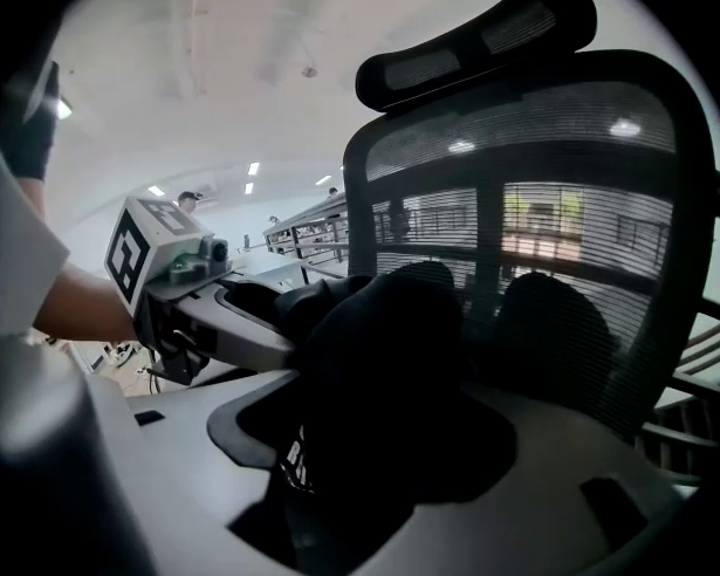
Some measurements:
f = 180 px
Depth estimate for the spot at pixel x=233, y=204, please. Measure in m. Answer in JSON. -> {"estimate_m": 4.57}
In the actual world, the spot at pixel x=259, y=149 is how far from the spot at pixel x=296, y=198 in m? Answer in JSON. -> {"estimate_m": 3.32}
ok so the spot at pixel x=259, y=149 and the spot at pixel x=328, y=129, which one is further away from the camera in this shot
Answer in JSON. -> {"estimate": "spot at pixel x=328, y=129"}
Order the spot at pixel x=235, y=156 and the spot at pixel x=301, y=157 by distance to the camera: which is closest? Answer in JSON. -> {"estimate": "spot at pixel x=235, y=156"}
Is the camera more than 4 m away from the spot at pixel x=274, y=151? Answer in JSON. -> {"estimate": false}
